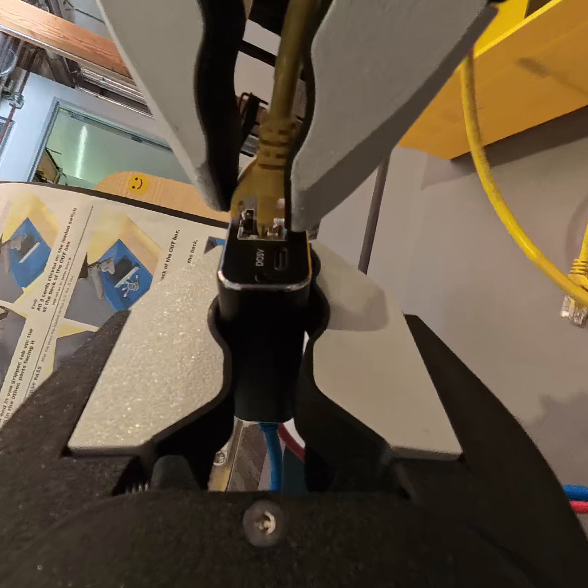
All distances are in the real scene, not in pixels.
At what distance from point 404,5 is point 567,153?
28.6cm

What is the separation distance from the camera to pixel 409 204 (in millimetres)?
417

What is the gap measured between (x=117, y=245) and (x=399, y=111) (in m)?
0.386

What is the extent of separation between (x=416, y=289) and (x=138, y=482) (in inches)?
13.62

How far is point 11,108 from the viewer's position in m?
3.237

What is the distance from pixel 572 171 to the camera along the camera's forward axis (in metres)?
0.259

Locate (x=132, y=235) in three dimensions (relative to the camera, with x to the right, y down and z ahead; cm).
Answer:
(-18.1, -6.6, 38.3)

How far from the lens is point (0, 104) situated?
319.6 centimetres

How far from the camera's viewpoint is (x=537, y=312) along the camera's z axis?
258mm

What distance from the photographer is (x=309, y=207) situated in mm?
81

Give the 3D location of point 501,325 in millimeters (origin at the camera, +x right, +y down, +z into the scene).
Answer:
(153, 22, 280)

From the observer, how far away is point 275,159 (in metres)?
0.081

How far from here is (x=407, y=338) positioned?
0.292ft

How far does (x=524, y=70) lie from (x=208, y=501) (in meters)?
0.293

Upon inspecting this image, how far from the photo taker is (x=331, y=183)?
0.247 feet

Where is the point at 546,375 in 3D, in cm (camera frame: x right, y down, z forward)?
(15.9, 5.0, 24.4)

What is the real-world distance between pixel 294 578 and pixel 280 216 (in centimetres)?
7.0
